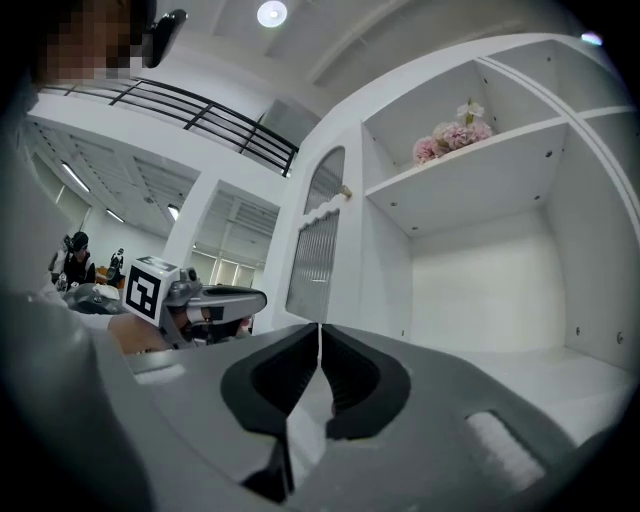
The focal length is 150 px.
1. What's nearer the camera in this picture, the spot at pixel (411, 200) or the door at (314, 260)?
the spot at pixel (411, 200)
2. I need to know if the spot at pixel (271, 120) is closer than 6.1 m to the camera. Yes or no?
yes
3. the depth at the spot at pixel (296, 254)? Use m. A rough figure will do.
0.43 m
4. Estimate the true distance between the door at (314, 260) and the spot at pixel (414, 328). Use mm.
310 mm
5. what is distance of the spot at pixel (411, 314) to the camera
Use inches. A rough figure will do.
14 in
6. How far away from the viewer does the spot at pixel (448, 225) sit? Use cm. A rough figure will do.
31 cm
